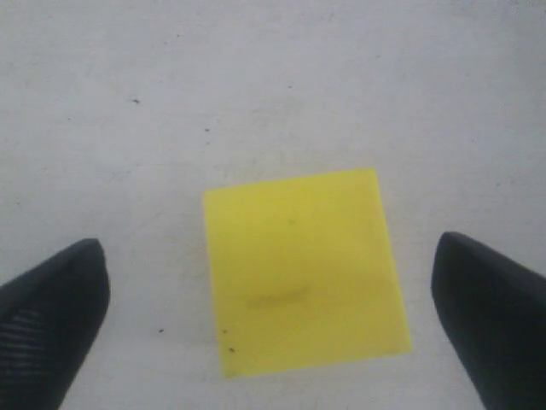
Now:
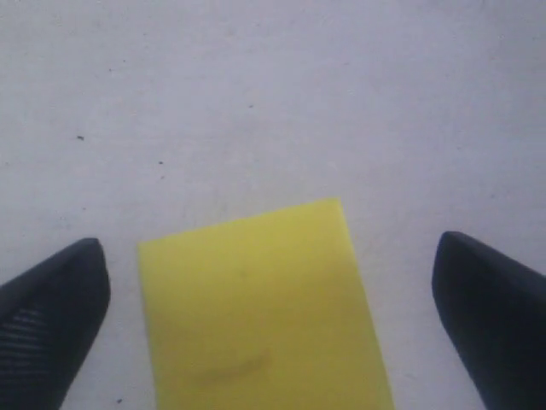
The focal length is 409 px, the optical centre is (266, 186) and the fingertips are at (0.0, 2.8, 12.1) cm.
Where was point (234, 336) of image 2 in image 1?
[282, 271]
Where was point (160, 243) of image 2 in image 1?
[220, 193]
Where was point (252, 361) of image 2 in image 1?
[296, 292]
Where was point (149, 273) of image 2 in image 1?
[212, 215]
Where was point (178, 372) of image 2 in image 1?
[234, 296]
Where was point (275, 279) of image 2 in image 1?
[317, 229]
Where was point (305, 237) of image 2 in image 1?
[344, 197]
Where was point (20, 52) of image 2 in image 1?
[83, 20]
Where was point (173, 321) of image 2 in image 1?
[231, 255]
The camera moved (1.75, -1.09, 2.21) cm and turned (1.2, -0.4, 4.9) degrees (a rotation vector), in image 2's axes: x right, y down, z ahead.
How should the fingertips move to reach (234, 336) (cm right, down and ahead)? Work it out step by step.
In image 1: (282, 271)
Lens distortion: small
Corrected for the turn = (282, 271) rotated by (-1.2, 0.4, -4.9) degrees = (293, 278)
Shift in x = 293 − 234 = 59 px
Pixels from centre = 293 − 266 = 27 px
Depth = (focal length × move right − pixels from centre × move ahead) / shift = (409 × 1.75 − 27 × 2.21) / 59 = (715.75 − 59.67) / 59 = 656.08 / 59 = 11.1 cm
Right of the camera = (x − centre x) × depth / focal length = (234 − 266) × 11.1 / 409 = -0.9 cm
Down from the camera = (y − centre y) × depth / focal length = (336 − 186) × 11.1 / 409 = 4.1 cm
Offset = (right, down, depth) − fingertips = (-0.9, 4.1, 11.1) − (0.0, 2.8, 12.1) = (-0.9, 1.3, -1.0) cm
Between the fingers? yes
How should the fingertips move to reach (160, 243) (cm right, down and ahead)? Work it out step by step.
In image 1: (220, 193)
Lens distortion: small
Corrected for the turn = (220, 193) rotated by (-1.2, 0.4, -4.9) degrees = (224, 205)
Shift in x = 224 − 160 = 64 px
Pixels from centre = 224 − 266 = -42 px
Depth = (focal length × move right − pixels from centre × move ahead) / shift = (409 × 1.75 − (-42) × 2.21) / 64 = (715.75 − (-92.82)) / 64 = 808.57 / 64 = 12.6 cm
Right of the camera = (x − centre x) × depth / focal length = (160 − 266) × 12.6 / 409 = -3.3 cm
Down from the camera = (y − centre y) × depth / focal length = (243 − 186) × 12.6 / 409 = 1.8 cm
Offset = (right, down, depth) − fingertips = (-3.3, 1.8, 12.6) − (0.0, 2.8, 12.1) = (-3.3, -1.0, 0.5) cm
Between the fingers? maybe
